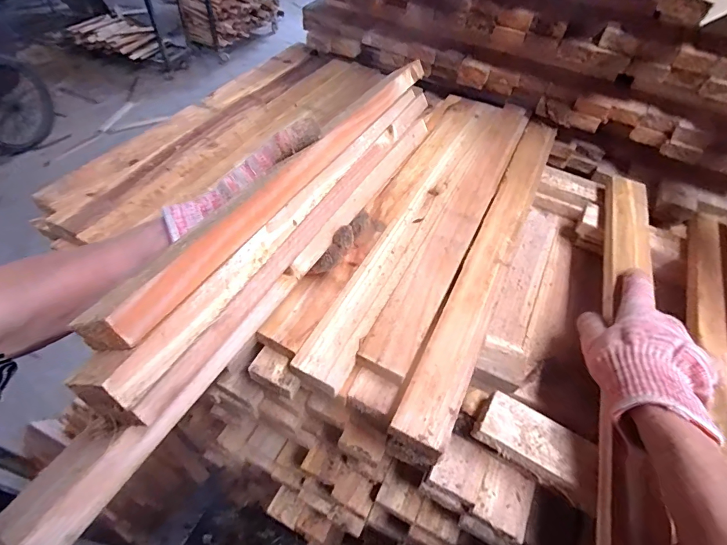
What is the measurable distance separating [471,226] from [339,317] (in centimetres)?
18.3

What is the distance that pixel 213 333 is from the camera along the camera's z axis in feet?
0.756

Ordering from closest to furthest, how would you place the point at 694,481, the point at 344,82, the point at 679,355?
the point at 694,481 < the point at 679,355 < the point at 344,82

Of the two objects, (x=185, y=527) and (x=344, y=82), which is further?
(x=185, y=527)

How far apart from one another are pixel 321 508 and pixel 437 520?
14.9 centimetres

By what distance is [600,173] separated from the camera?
0.606 m

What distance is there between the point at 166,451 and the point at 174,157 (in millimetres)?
1293

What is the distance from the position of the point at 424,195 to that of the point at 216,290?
0.296 m

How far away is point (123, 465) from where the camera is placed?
7.88 inches

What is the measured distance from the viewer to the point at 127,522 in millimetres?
1308

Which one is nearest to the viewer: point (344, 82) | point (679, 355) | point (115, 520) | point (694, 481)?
point (694, 481)

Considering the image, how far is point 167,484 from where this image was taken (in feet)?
4.482

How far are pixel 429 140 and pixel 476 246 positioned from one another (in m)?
0.193

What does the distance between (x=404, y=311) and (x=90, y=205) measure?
1.105 ft

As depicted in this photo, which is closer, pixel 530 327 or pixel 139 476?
pixel 530 327

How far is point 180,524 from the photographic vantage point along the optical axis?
1337mm

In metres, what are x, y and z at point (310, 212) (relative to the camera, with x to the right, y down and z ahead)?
(-0.041, -0.046, 0.311)

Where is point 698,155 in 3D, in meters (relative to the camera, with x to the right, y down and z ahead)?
(0.430, -0.151, 0.516)

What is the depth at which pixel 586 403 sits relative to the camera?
0.364 metres

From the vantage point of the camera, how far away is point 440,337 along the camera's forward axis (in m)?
0.340

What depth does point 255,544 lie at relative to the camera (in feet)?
3.794

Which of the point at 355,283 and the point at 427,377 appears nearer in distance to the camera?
the point at 427,377

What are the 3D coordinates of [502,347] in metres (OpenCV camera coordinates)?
(0.131, 0.071, 0.380)
